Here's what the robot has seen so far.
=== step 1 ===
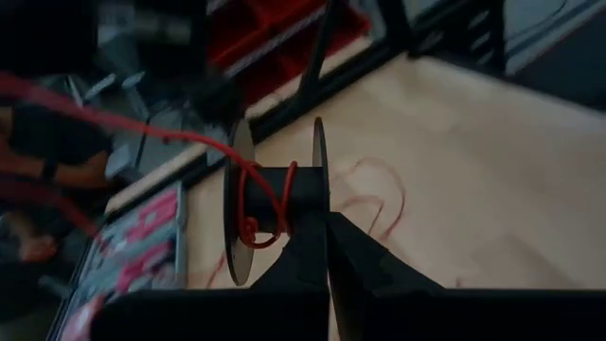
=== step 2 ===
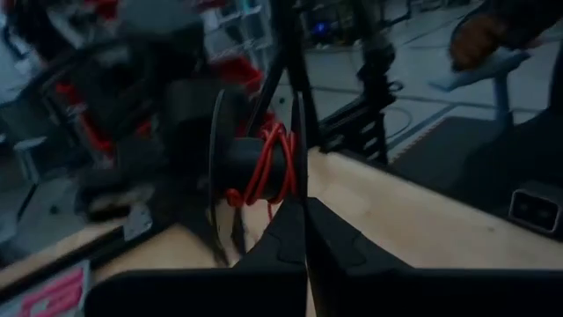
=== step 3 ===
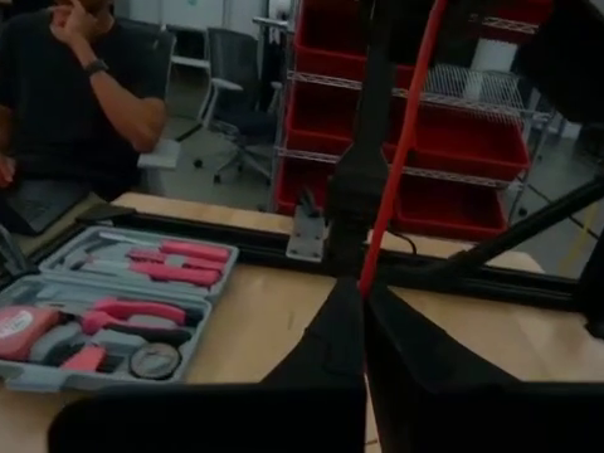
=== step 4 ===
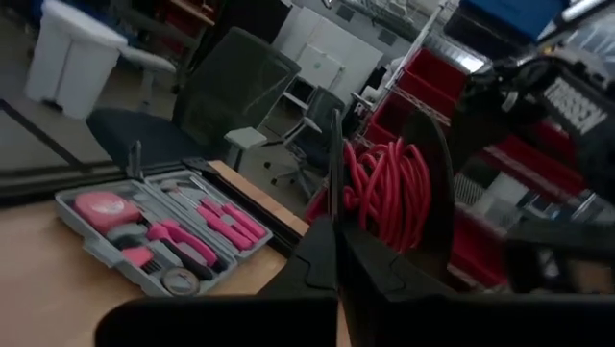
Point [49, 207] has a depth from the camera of 36.2 centimetres.
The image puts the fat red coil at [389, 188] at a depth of 11.3 centimetres.
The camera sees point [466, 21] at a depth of 161.6 centimetres.
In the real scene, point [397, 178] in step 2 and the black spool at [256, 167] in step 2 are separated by 42.3 centimetres, point to point.
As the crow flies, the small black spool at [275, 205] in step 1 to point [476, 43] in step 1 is 69.7 centimetres.
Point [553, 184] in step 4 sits 159.1 centimetres from the camera.
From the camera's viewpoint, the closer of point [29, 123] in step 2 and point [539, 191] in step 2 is point [539, 191] in step 2.
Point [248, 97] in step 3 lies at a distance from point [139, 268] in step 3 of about 278.9 centimetres.
